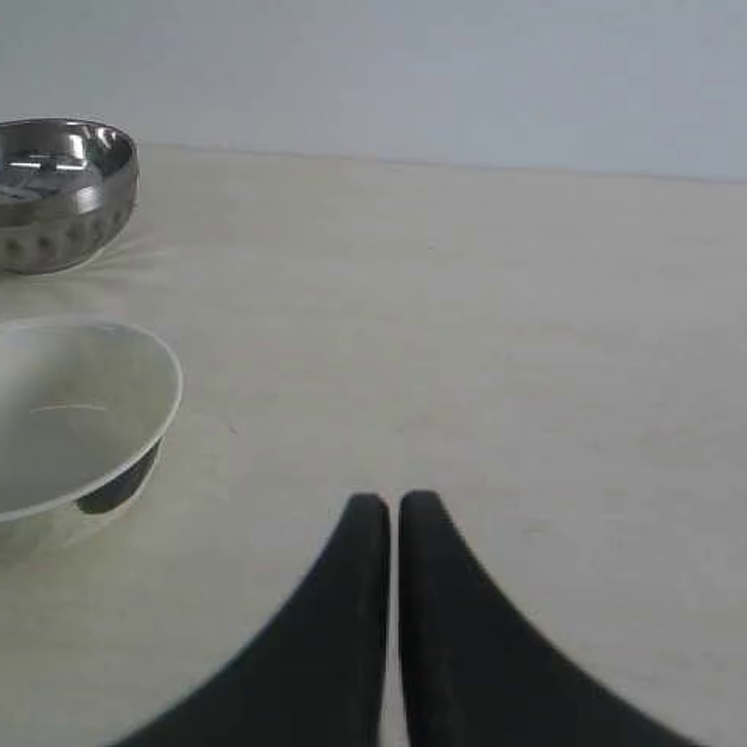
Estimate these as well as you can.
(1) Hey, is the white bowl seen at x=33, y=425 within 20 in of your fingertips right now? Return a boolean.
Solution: True
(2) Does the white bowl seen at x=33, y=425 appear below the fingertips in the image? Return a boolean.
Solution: False
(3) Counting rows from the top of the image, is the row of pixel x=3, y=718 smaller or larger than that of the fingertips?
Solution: Larger
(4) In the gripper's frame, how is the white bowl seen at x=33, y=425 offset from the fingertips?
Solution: 7.0 in left; 3.9 in down; 9.6 in forward
